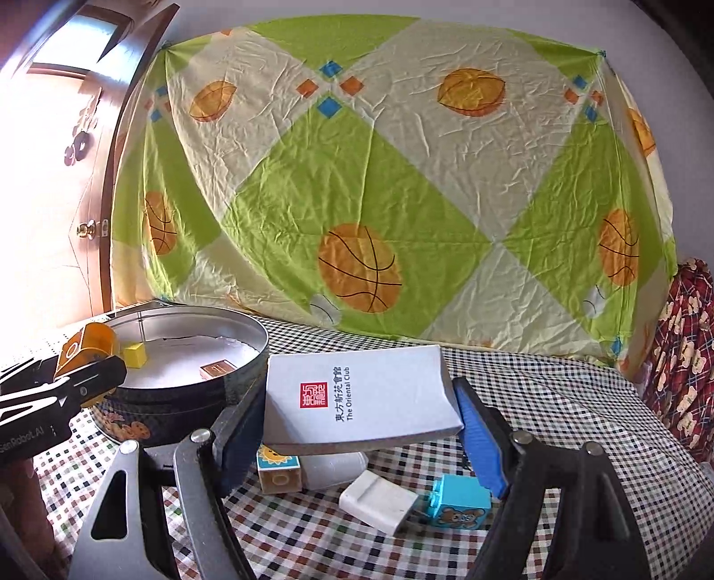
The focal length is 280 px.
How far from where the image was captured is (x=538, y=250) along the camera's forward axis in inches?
16.49

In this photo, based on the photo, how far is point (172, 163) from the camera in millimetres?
493

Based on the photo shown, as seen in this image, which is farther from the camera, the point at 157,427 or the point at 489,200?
the point at 489,200

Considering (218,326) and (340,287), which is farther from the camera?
(340,287)

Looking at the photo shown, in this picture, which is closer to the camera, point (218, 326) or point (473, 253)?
point (218, 326)

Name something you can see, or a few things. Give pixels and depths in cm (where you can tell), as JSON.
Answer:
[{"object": "tin", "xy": [179, 415], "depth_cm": 17.8}, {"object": "white block", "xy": [377, 501], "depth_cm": 15.7}, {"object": "blue bear cube", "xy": [460, 502], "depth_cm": 14.4}, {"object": "sun-printed cube", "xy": [279, 473], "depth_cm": 16.7}, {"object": "clear tub", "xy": [333, 466]}, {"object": "white box", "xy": [357, 397], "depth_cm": 10.1}]

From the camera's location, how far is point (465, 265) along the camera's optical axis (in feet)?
1.493

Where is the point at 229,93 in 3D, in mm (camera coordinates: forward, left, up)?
(426, 297, 483)

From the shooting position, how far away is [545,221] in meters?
0.403

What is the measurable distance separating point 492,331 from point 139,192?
932mm

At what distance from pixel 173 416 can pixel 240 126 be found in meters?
0.548

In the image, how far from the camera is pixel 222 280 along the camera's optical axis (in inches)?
21.86

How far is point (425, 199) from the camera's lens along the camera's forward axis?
435 mm

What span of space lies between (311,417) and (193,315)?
1.287 ft

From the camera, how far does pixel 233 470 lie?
0.067 m

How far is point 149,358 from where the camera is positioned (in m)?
0.314

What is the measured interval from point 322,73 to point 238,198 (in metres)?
0.313

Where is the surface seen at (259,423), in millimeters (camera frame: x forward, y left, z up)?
(93, 38, -44)
